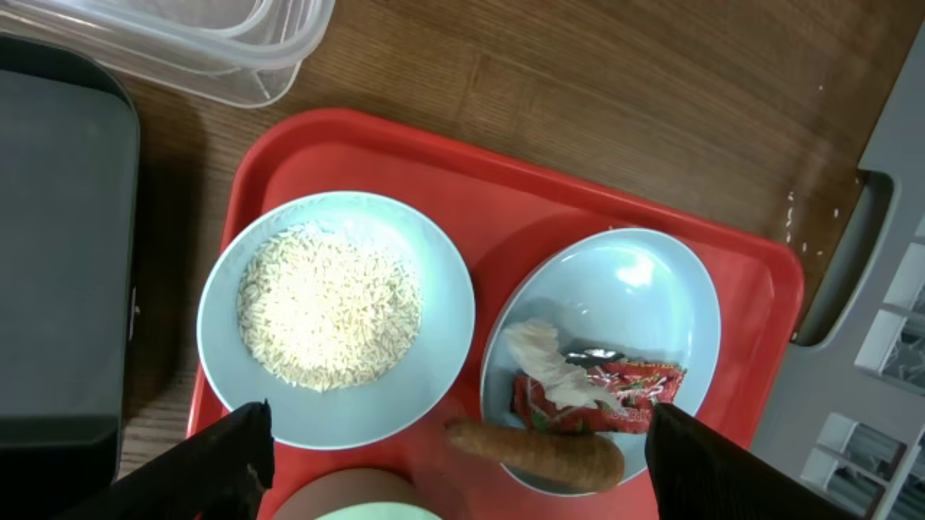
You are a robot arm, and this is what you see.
1. To get the carrot closer to the gripper, should someone slide it left or right in the camera image?
Left.
2. If the camera pans right, does the red snack wrapper leave the frame earlier or later than whatever is at the centre right now?
Later.
3. Measuring the gap starting at the red snack wrapper and ending at the gripper, which direction would the ruler point, from the camera's view, left or right?
Left.
4. Which direction, left or right, do you sweep the carrot to get it farther from the gripper, as the camera sees it?
Right.
